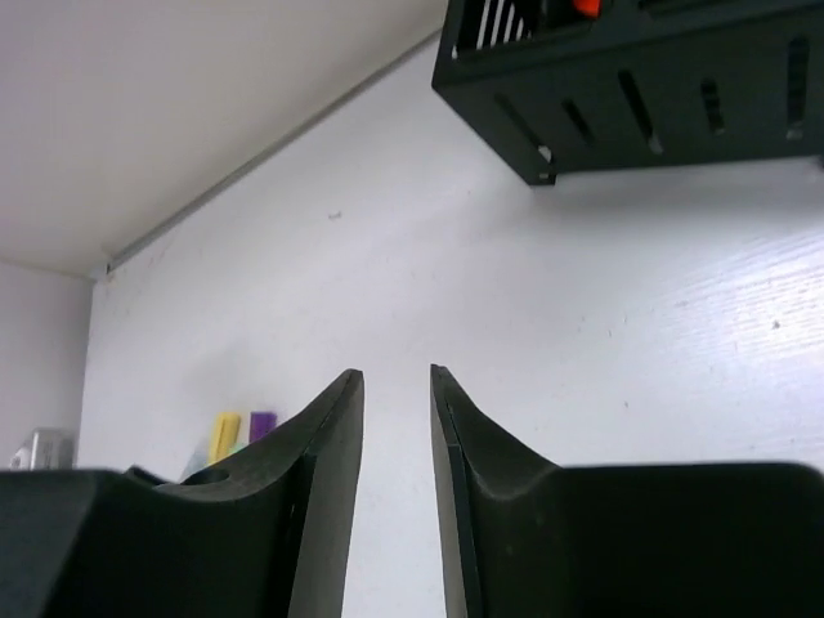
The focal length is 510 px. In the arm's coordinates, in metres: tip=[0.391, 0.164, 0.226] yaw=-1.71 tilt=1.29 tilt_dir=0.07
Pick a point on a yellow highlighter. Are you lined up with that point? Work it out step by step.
Yellow highlighter: pixel (227, 424)
Going straight down, the gripper lands at: (608, 434)
Error right in the picture ≈ -0.353 m
Error up in the picture ≈ 0.035 m
Picture right, in the arm's axes = (cos(yaw), sin(yaw)) = (cos(-1.71), sin(-1.71)) = (-0.139, -0.990)
Picture up, in the arm's axes = (-sin(yaw), cos(yaw)) = (0.990, -0.139)
Move = error right × picture right + error up × picture up = -0.353 × (-0.139, -0.990) + 0.035 × (0.990, -0.139) = (0.084, 0.345) m
New position = tip + move = (0.391, 0.164) + (0.084, 0.345) = (0.475, 0.509) m
Distance to move = √(0.084² + 0.345²) = 0.355 m
Lined up (within 0.02 m)? 0.355 ≥ 0.02, so no
